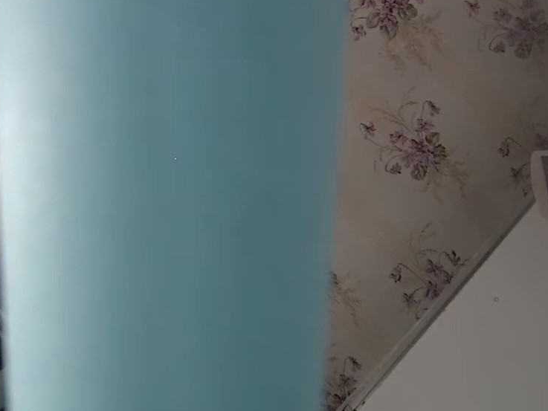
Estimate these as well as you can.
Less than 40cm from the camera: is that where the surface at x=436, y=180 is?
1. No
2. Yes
1.
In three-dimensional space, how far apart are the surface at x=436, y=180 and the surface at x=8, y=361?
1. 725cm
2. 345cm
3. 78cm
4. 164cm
3.
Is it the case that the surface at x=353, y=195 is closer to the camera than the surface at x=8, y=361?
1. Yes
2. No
2.
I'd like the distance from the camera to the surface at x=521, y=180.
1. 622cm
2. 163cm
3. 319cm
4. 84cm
4.
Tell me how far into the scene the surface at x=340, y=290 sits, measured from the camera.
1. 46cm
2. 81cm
2.
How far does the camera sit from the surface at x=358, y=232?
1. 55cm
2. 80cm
2.
